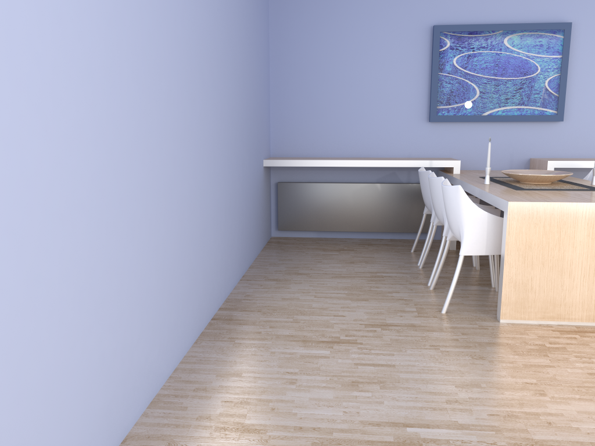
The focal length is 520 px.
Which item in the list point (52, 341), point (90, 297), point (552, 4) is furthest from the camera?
point (552, 4)

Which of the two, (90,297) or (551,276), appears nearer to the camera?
(90,297)

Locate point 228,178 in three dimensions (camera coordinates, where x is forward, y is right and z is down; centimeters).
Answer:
(349, -47, -30)

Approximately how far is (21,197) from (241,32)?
2.89m

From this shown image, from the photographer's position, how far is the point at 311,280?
12.7ft

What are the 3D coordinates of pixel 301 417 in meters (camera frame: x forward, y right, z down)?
(2.03, 0.02, 0.77)

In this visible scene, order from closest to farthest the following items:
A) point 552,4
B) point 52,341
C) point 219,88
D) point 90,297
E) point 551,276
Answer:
point 52,341 < point 90,297 < point 551,276 < point 219,88 < point 552,4

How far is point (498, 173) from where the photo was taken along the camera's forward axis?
4.78 metres

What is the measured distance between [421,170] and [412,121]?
0.78 m

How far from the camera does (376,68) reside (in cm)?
508

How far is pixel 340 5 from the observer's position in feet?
16.4

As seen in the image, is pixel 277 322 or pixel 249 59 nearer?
pixel 277 322

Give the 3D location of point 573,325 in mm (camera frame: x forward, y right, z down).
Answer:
(2984, 1597, 594)

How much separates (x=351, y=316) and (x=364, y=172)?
2417 millimetres

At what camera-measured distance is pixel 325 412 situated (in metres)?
2.07

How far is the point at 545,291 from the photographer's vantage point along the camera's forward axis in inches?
117

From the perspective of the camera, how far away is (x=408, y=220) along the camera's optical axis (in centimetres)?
523

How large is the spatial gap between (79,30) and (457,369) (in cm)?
210

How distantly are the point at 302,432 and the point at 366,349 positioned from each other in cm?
82

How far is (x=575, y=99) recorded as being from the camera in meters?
4.95

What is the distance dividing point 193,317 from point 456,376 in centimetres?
135

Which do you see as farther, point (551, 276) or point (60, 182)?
point (551, 276)

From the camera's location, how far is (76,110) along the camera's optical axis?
1.53m
